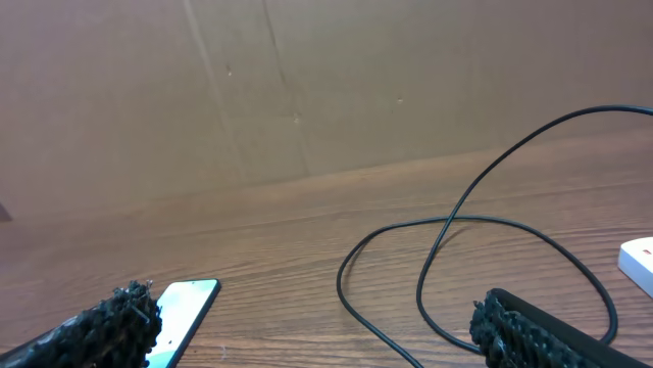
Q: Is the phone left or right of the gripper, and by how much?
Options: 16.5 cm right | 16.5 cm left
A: 16.5 cm left
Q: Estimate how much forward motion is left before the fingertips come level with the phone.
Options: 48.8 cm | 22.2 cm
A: 22.2 cm
